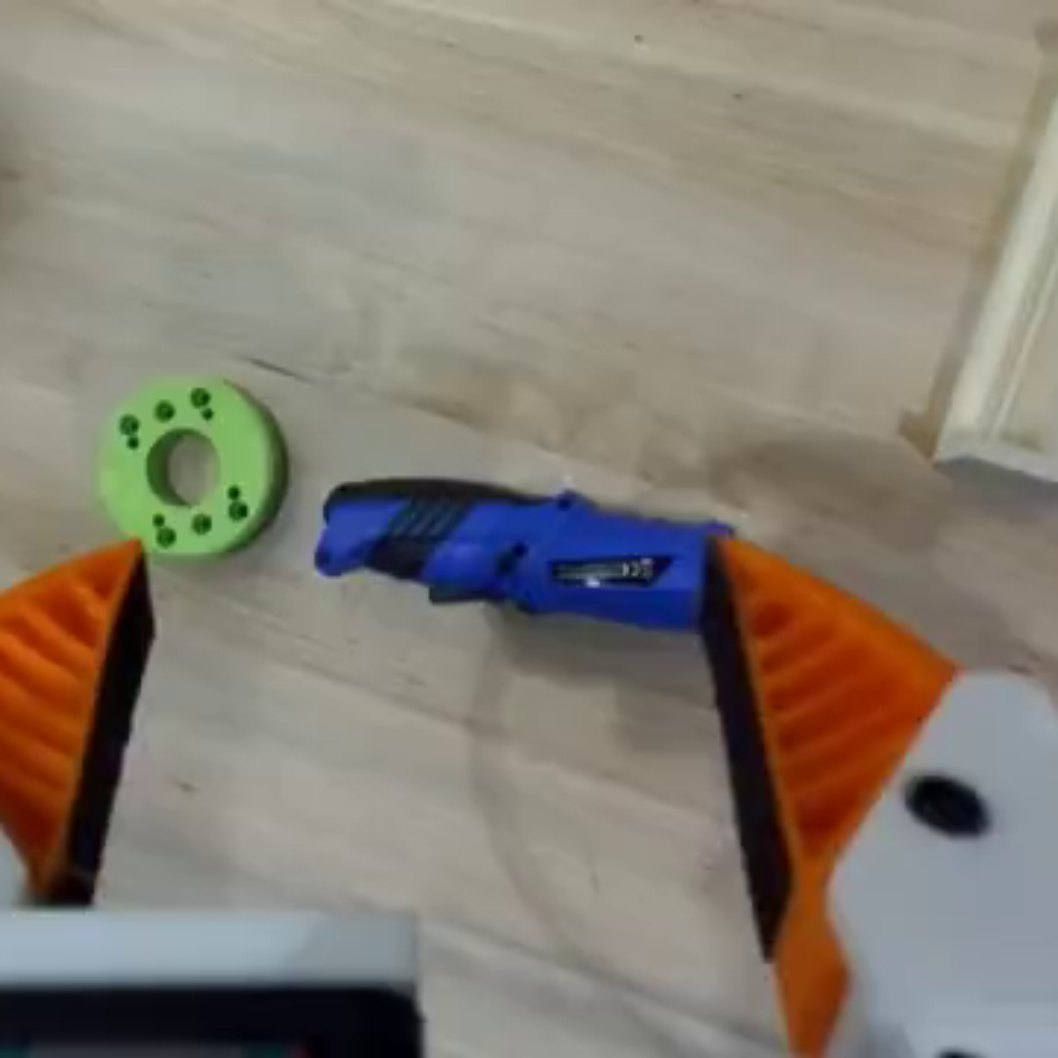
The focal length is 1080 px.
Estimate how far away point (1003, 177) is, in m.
0.464
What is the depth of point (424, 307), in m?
0.513
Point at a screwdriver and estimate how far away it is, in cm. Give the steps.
Pixel: (521, 551)
Opposite edges: (513, 605), (527, 494)
Size in pixels = √((527 - 513)² + (605 - 494)²) = 112 px
True size ≈ 4.9 cm
Depth = focal length × true size / size in pixels = 1080 × 4.9 / 112 = 47.2 cm
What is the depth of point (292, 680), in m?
0.523
